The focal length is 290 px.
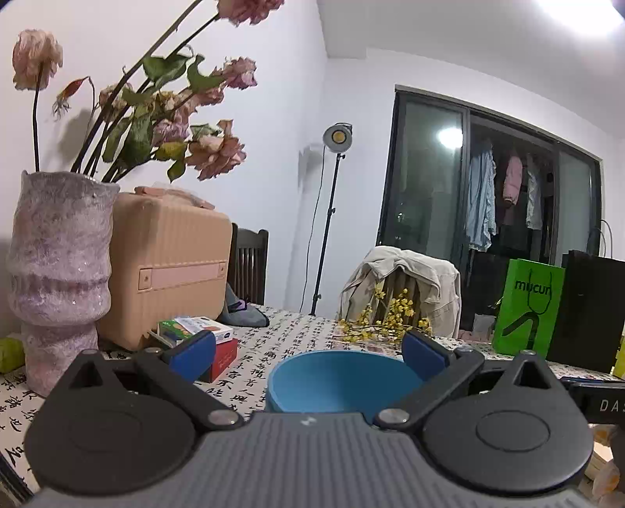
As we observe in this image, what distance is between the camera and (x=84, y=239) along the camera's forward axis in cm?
22.5

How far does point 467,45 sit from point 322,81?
1337 mm

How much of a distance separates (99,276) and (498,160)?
3.453m

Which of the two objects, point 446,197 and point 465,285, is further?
point 465,285

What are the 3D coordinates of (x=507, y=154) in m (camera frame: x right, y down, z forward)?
(2.174, -1.165, 2.525)

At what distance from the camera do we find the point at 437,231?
221.3 cm

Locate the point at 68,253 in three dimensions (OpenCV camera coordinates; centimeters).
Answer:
(-23.3, -0.6, 21.0)

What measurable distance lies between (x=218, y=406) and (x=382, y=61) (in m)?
2.785

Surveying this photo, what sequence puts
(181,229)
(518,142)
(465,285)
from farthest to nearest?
(465,285)
(518,142)
(181,229)

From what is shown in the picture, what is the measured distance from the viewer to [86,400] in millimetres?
53

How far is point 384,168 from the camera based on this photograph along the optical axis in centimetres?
212.5

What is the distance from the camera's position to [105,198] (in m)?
0.246

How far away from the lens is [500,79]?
1923mm

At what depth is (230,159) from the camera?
1.119 feet

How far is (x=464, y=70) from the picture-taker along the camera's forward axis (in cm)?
197.7

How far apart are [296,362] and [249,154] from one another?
102.6 centimetres

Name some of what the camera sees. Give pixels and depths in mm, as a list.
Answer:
- pink vase [59,274]: 201 mm
- beige case [168,270]: 426 mm
